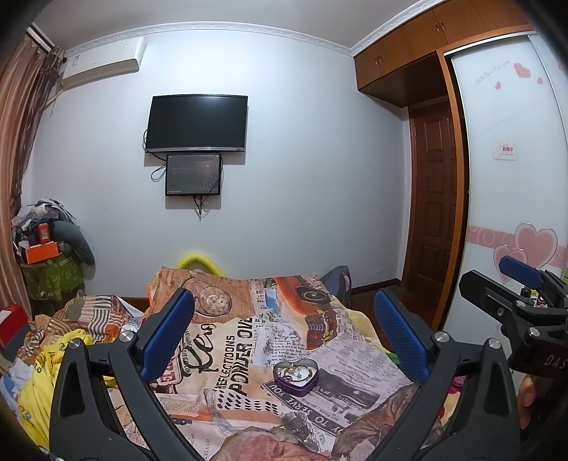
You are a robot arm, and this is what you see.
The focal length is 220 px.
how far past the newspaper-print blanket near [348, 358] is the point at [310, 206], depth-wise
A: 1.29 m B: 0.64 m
A
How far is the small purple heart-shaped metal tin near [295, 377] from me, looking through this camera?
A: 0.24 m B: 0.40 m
B
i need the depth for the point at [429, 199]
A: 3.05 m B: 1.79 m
B
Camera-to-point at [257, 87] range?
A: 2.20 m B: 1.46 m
B
